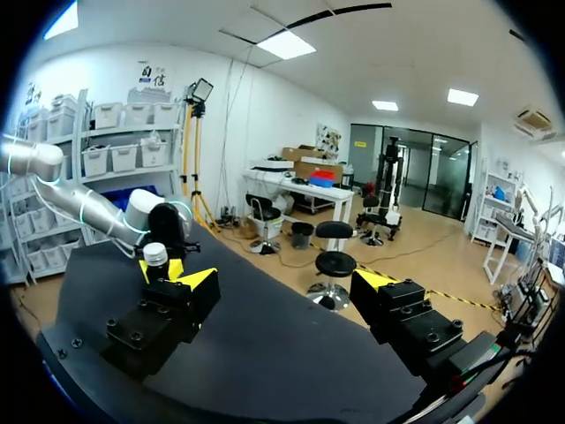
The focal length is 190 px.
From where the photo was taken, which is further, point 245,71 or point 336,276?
point 245,71

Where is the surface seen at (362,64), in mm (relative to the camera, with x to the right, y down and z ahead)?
(1136, -2218, 1999)

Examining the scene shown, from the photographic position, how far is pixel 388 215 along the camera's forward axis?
2616 millimetres

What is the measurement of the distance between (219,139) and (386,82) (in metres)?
2.975

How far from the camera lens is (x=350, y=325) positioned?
1.167 ft

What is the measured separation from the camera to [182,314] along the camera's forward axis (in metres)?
0.062

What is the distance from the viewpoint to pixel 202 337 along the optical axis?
0.295 metres

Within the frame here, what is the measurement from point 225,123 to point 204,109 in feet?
2.337

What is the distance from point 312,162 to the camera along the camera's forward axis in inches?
119.65

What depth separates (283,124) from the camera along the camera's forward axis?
314.4cm

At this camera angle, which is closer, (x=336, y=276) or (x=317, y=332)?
(x=317, y=332)

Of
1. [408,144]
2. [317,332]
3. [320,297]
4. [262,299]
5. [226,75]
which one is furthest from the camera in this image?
[408,144]

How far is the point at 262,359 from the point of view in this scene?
272 mm

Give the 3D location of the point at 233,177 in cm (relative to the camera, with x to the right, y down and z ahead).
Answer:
(-81.5, -50.2, 270.1)

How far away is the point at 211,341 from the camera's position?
0.292m

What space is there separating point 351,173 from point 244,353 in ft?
13.661

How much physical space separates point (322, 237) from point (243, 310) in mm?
1084

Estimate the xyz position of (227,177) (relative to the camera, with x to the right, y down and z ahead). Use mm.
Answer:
(-886, -490, 2614)

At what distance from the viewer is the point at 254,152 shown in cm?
285.7

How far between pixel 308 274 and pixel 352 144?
4.638m

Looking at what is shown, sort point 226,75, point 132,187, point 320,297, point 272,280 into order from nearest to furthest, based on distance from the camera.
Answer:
point 272,280 → point 320,297 → point 132,187 → point 226,75

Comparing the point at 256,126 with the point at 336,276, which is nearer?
the point at 336,276

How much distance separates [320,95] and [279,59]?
179.7 centimetres
